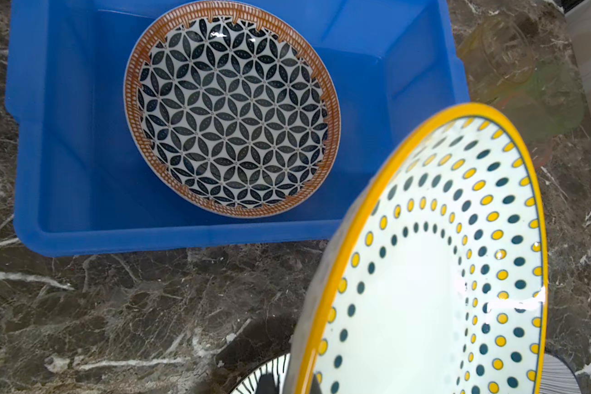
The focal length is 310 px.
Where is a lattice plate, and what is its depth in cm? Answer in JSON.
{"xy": [231, 110], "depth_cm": 31.5}
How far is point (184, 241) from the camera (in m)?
0.20
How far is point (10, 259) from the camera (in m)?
0.25
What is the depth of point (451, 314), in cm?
17.6
